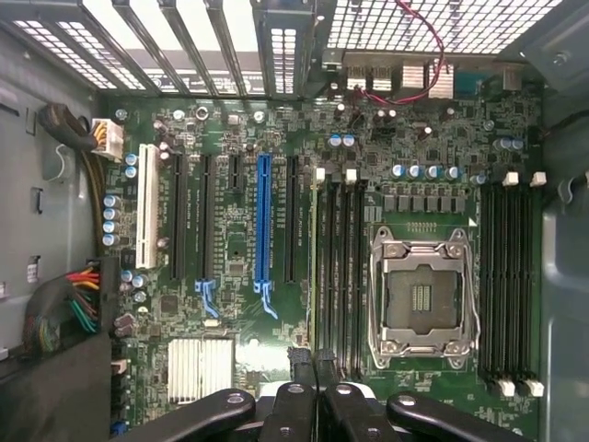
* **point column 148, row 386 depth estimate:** 26.3 centimeters
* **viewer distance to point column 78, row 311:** 22.5 centimeters
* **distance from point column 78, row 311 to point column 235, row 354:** 10.8 centimeters
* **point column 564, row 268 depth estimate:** 25.5 centimeters
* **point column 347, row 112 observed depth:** 27.0 centimeters
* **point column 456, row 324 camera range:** 26.6 centimeters
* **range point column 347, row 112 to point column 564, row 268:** 19.2 centimeters
